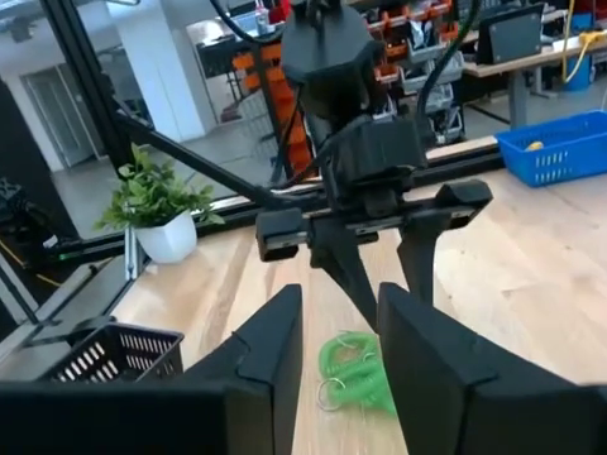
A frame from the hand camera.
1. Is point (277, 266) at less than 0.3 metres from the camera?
no
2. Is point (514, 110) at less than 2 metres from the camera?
no
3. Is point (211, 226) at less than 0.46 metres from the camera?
no
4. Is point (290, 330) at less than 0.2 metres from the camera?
yes
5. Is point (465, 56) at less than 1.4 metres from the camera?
no
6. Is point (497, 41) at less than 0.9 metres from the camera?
no
